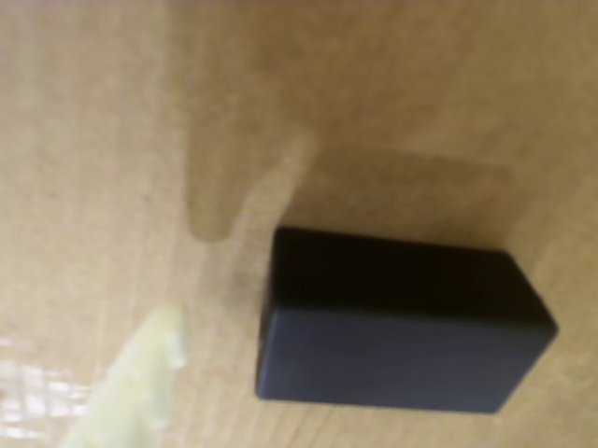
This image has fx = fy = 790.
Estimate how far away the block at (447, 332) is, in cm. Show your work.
Real size: about 3.6 cm
Edge pixels: (264, 311), (548, 344)
Size in pixels = sqrt((548 - 264)^2 + (344 - 311)^2) = 286 px
Depth = focal length * real size / size in pixels = 790 * 3.6 / 286 = 9.9 cm
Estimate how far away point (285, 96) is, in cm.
9.2
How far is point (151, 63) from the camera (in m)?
0.089
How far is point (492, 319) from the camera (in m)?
0.096
